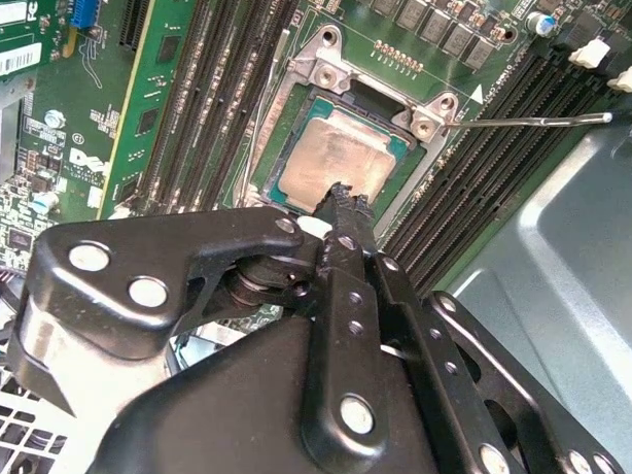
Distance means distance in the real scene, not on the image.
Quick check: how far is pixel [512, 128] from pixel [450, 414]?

Close to 144 millimeters.

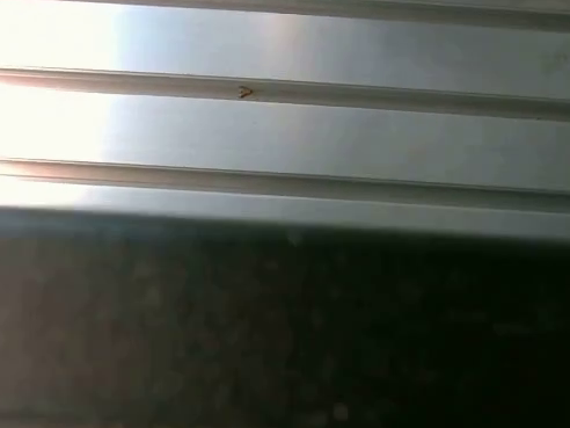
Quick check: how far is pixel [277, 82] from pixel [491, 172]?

Close to 99 millimeters.

